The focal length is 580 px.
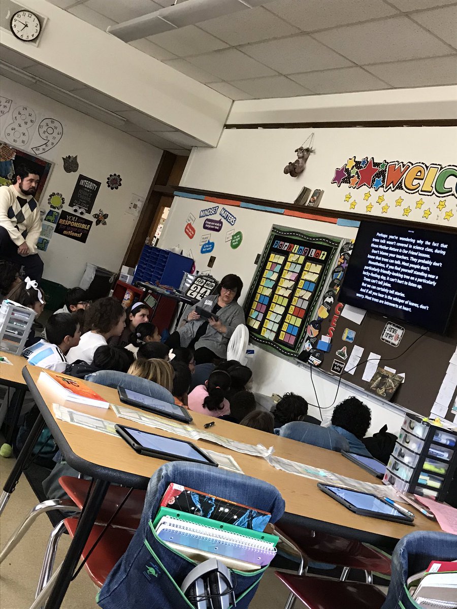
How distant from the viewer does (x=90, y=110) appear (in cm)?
801

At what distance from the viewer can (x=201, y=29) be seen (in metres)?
5.20

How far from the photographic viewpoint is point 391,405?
4328mm

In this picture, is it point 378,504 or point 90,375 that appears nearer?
point 378,504

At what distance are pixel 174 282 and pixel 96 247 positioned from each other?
2.45 m

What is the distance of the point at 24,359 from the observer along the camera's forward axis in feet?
9.16

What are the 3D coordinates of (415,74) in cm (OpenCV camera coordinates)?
(147, -181, 461)

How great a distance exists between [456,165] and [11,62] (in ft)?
17.5

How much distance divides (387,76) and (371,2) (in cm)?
108

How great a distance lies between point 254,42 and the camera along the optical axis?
5.09 m

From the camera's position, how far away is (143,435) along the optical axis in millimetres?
1815

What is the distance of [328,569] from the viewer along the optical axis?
317cm

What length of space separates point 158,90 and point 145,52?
0.43 m

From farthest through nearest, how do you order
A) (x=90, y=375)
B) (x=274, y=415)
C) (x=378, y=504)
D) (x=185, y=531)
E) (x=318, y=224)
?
(x=318, y=224)
(x=274, y=415)
(x=90, y=375)
(x=378, y=504)
(x=185, y=531)

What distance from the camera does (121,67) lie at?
6.44 m

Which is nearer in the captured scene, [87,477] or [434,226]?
[87,477]

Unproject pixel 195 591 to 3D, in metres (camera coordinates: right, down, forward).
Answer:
(-0.07, 0.64, 1.31)

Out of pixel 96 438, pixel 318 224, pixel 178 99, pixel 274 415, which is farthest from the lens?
pixel 178 99

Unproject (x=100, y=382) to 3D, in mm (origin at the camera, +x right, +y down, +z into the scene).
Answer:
(-542, 331, 2469)

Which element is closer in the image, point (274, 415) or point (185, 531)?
point (185, 531)

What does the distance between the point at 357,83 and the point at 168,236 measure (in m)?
3.37

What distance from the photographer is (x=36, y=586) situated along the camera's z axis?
2215 mm

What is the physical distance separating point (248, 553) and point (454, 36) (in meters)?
3.76
